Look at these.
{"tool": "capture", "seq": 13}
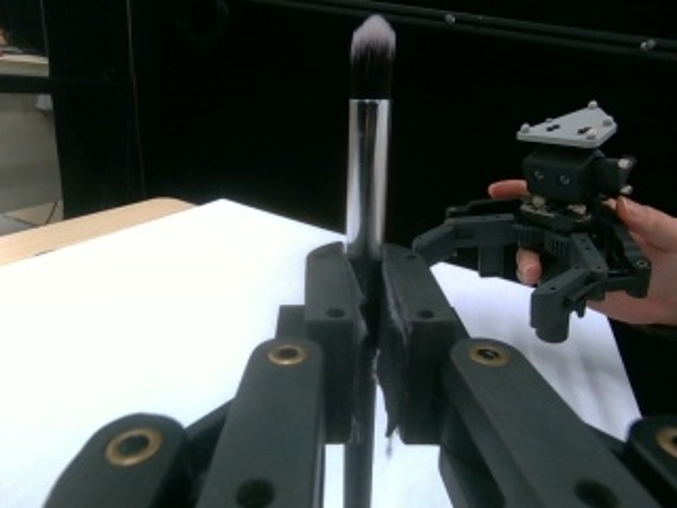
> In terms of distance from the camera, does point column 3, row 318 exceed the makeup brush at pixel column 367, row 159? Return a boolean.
true
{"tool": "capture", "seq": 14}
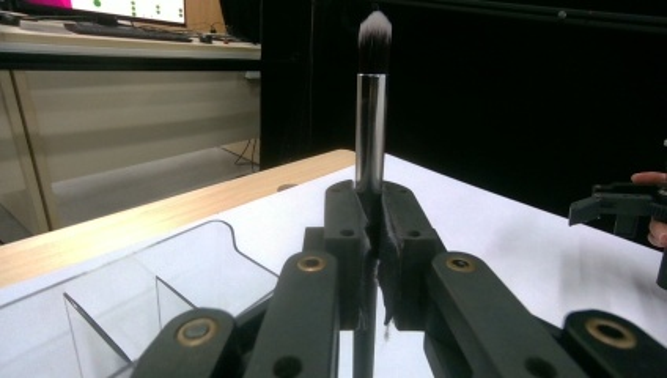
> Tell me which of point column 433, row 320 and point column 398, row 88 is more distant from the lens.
point column 398, row 88
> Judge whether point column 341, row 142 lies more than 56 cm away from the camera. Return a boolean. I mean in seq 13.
true
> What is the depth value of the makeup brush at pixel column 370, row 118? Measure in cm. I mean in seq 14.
9.1 cm
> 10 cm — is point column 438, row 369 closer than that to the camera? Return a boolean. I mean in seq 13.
true
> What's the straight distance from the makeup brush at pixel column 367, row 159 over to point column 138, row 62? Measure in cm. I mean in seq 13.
144.9 cm
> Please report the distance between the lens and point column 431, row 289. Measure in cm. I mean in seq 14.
7.1 cm
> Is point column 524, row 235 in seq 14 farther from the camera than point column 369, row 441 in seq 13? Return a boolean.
true
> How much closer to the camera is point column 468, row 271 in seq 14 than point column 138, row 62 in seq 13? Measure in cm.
123.4 cm
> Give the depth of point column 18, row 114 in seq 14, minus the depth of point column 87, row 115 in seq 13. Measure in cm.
-18.4 cm
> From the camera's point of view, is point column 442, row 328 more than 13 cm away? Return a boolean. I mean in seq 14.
false
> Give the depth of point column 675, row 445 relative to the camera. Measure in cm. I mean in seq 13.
5.6 cm
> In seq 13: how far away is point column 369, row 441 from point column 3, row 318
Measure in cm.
31.4 cm
